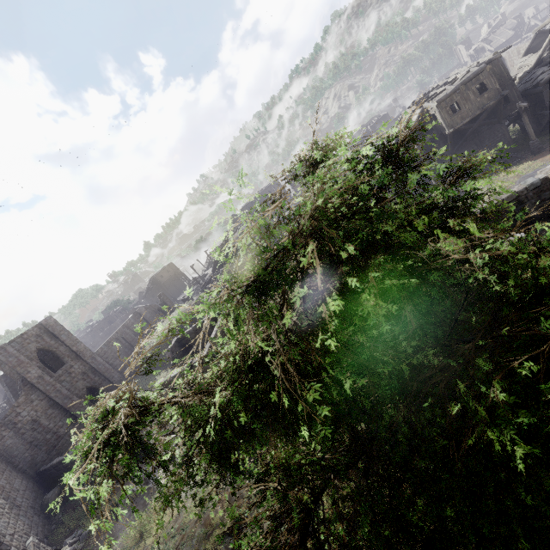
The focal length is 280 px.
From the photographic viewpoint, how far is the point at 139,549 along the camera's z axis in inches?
498

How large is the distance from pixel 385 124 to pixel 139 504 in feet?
70.3

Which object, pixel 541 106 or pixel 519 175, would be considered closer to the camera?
pixel 519 175

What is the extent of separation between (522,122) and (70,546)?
49.7 metres

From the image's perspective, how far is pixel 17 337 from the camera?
85.3 ft

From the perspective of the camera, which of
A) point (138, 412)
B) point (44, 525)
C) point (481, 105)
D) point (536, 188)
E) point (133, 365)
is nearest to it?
point (138, 412)

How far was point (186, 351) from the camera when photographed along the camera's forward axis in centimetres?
2122

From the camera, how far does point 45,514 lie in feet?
61.3

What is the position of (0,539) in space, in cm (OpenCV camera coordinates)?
(-1405, 1352, 1407)

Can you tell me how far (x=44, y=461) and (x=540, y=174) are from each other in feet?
134

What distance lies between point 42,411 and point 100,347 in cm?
828

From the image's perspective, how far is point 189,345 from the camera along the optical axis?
21312mm

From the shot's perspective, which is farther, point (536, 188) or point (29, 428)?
point (29, 428)

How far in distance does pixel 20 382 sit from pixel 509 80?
52.8 meters

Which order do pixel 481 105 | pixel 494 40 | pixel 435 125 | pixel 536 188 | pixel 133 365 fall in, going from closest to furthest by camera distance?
pixel 133 365
pixel 536 188
pixel 481 105
pixel 435 125
pixel 494 40

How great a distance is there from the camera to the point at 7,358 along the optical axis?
79.7 ft

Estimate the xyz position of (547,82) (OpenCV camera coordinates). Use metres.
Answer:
(26.84, -18.89, 27.05)

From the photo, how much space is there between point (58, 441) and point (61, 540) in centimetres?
997

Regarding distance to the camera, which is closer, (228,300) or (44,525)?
(228,300)

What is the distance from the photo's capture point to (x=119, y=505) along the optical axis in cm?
1650

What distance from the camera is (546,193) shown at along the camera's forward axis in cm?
1563

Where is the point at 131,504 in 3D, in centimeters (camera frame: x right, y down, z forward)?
(-830, 1334, 1595)

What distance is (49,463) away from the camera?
21.3 m
